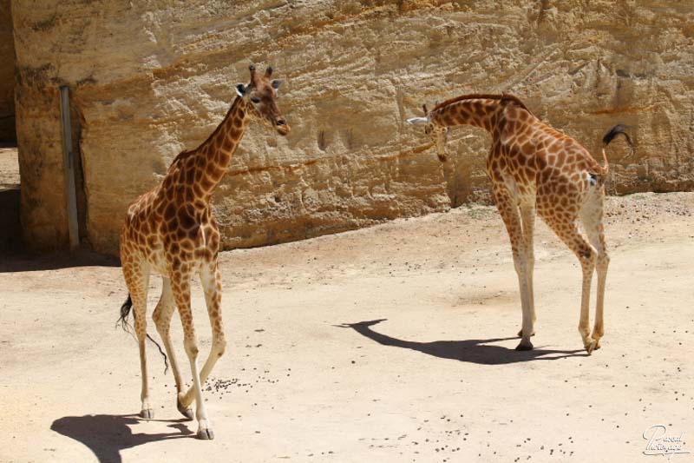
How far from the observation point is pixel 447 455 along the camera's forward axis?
12.7 metres

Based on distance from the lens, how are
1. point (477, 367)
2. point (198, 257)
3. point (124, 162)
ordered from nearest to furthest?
1. point (198, 257)
2. point (477, 367)
3. point (124, 162)

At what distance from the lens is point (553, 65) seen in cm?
2676

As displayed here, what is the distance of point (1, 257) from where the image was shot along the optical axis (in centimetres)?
2561

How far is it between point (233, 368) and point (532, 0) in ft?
37.2

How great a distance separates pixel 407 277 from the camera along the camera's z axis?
22362 millimetres

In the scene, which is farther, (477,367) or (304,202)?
(304,202)

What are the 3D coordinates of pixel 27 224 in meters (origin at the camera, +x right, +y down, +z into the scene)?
(-4.46, -0.10, 26.40)

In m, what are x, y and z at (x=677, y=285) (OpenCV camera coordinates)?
(3.38, 0.55, 19.35)

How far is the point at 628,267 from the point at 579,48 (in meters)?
6.41

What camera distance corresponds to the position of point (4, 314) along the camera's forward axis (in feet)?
67.8

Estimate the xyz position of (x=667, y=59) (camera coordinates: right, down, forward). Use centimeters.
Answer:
(463, -248, 2735)

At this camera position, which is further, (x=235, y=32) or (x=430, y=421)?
(x=235, y=32)

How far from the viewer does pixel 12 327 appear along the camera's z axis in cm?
1972

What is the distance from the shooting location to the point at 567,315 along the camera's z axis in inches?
735

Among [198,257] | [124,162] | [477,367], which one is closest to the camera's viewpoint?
[198,257]

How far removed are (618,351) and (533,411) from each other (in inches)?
102

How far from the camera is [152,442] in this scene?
44.5ft

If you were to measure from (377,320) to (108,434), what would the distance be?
5822 mm

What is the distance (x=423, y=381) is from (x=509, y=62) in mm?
11689

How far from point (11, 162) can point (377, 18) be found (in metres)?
11.2

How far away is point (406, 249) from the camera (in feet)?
80.3

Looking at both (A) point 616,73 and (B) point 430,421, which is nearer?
(B) point 430,421
